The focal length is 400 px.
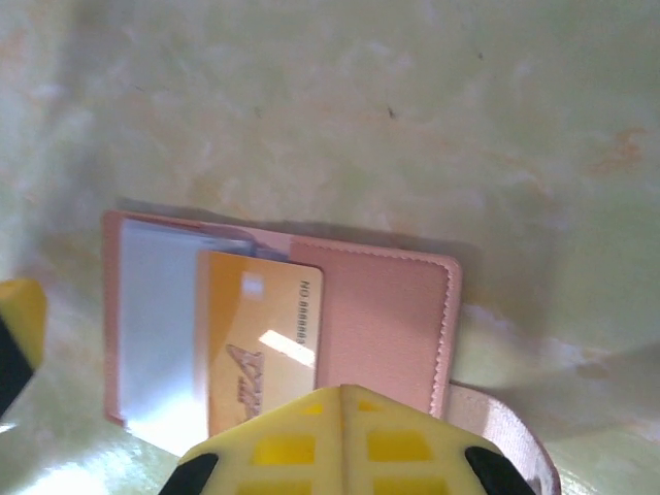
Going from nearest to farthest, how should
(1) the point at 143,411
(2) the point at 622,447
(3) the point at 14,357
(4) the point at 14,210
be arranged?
(2) the point at 622,447 < (3) the point at 14,357 < (1) the point at 143,411 < (4) the point at 14,210

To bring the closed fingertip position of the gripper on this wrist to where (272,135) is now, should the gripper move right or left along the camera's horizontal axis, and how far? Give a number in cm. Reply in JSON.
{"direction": "left", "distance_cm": 2.4}

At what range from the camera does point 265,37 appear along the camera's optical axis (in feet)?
0.489

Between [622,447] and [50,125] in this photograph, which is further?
[50,125]

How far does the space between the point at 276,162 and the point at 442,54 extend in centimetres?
6.8

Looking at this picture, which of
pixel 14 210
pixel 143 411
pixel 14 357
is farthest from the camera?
pixel 14 210

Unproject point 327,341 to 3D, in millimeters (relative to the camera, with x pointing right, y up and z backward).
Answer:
(-2, -33, -143)

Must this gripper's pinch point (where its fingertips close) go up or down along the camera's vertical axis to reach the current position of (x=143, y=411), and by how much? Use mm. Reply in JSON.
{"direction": "down", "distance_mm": 43}

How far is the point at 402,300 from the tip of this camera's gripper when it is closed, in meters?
0.048

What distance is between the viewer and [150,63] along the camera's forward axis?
0.175 m

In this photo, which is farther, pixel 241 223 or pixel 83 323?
pixel 83 323

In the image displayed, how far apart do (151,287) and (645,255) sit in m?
0.185

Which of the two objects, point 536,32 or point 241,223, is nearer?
point 536,32

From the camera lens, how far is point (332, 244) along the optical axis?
0.471ft

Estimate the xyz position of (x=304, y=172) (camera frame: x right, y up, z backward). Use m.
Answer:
(-0.010, 0.027, -0.146)

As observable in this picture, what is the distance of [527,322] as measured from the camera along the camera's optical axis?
0.388 ft

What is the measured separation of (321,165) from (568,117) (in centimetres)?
7.7

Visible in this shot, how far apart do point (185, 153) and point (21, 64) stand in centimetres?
12.9

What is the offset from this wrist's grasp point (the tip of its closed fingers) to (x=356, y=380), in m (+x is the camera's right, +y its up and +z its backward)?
(0.006, -0.009, -0.046)

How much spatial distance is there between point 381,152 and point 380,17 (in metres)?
0.044

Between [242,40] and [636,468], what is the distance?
7.42 inches

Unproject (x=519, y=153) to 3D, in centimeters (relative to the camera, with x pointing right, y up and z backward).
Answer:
(5.4, 2.8, -11.6)

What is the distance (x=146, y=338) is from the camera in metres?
0.188

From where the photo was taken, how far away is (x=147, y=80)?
0.578 feet

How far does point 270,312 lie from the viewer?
0.509ft

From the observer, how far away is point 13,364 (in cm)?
15.3

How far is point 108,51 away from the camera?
0.185 m
